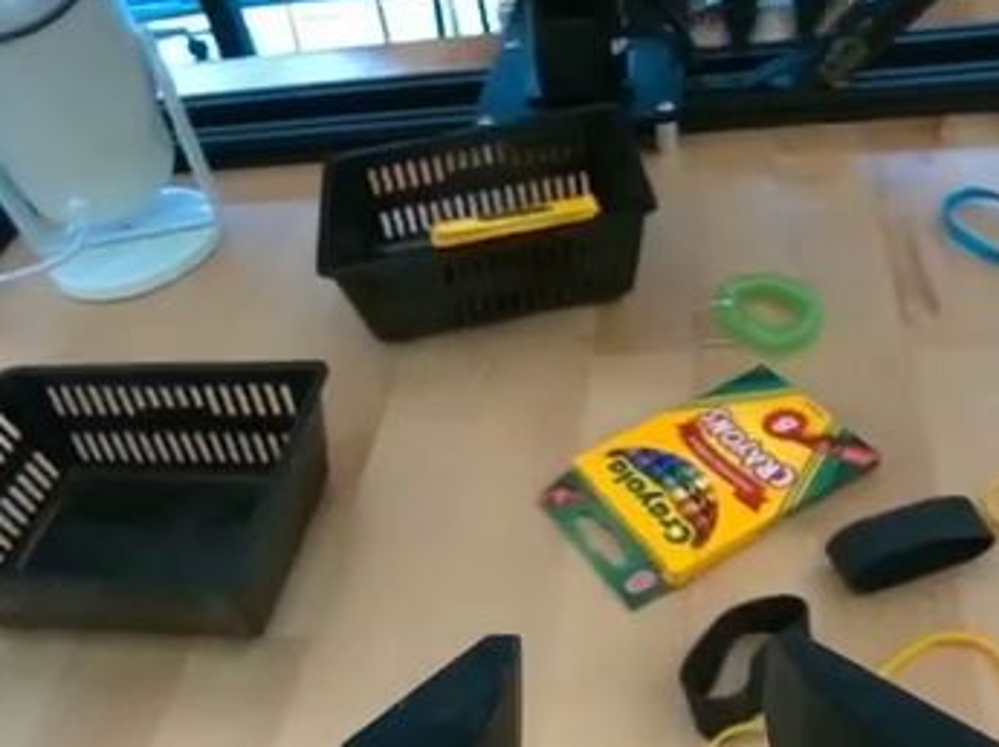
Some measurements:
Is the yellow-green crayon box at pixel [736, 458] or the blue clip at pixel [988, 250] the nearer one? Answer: yellow-green crayon box
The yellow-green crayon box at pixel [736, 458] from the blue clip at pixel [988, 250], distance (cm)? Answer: 19.1
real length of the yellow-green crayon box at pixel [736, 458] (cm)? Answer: 11.4
